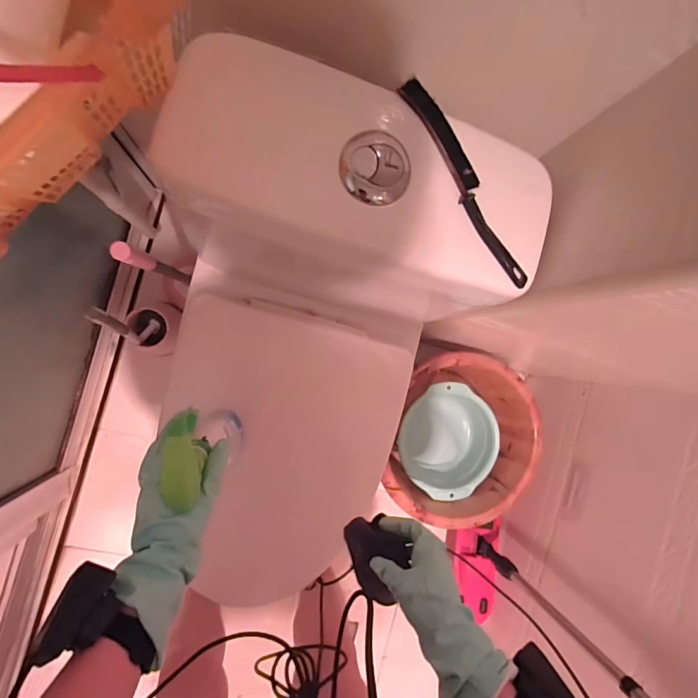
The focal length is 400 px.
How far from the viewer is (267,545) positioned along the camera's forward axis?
0.74 m

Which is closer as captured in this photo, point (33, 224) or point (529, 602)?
point (33, 224)

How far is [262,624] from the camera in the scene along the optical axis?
959 millimetres

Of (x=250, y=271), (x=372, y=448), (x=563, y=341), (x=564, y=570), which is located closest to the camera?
(x=250, y=271)

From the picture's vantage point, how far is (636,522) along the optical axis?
2.564 ft

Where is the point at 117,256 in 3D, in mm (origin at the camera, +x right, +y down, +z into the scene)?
(-310, -124, 532)

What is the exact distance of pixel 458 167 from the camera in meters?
0.39

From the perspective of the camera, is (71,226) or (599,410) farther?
(599,410)

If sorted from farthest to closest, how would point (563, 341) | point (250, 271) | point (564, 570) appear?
point (563, 341), point (564, 570), point (250, 271)

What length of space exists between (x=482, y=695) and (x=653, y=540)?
597mm

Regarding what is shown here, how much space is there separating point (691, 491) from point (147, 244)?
127.9 centimetres

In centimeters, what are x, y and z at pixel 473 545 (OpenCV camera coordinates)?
(34.6, 54.7, 111.0)

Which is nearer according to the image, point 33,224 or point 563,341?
point 33,224

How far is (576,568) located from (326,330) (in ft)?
2.56

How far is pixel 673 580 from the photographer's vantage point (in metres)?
0.68

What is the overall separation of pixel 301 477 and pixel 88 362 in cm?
58.8

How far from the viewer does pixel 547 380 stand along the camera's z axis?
1.14 meters

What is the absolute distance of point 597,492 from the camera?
2.924 feet

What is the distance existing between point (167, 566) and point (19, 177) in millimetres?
353

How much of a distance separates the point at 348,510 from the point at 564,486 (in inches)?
23.19

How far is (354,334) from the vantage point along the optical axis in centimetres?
68.8

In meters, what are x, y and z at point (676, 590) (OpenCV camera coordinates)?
(0.554, 0.409, 0.673)

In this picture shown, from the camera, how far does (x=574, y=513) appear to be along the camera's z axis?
3.074 feet
